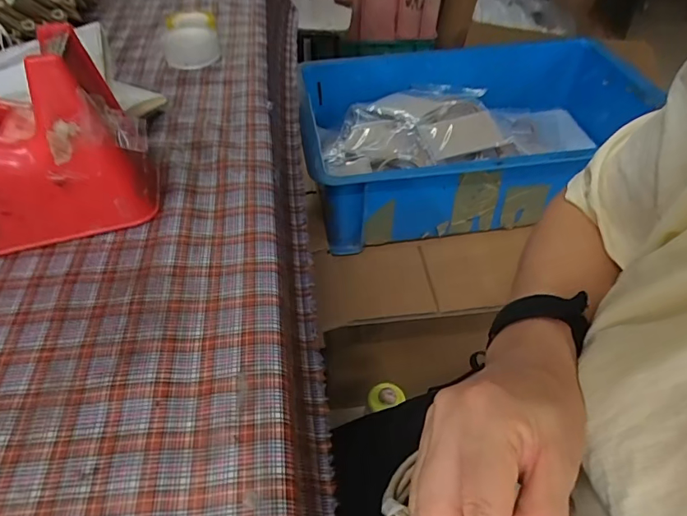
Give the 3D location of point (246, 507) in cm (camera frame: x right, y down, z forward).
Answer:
(-3.9, 10.0, 18.5)

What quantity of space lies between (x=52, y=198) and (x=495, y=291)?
0.567 metres

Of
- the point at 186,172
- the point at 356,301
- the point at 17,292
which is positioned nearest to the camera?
the point at 17,292

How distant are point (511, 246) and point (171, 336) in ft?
2.033

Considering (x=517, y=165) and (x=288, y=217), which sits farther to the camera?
(x=517, y=165)

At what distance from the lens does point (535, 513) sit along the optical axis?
0.632 ft

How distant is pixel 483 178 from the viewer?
668mm

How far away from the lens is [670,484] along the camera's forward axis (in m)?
0.202

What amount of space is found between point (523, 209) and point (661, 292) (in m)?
0.543

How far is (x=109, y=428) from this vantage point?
20.4 centimetres

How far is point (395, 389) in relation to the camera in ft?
2.753

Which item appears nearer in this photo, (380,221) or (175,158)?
(175,158)

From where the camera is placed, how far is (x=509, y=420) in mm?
201

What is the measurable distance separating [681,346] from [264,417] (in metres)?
0.188

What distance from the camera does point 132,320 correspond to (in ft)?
0.788

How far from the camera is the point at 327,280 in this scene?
67.3 centimetres

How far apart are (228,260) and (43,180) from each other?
10.6cm

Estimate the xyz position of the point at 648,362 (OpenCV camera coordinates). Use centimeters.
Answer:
(14.2, 4.9, 21.5)

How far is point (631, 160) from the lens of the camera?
0.313 metres

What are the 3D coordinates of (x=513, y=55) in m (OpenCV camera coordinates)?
(0.342, -0.408, 0.930)

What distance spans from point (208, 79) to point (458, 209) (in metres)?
0.437

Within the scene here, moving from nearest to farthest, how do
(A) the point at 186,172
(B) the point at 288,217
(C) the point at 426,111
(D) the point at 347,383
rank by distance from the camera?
(A) the point at 186,172
(B) the point at 288,217
(C) the point at 426,111
(D) the point at 347,383

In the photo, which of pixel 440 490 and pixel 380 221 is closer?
pixel 440 490
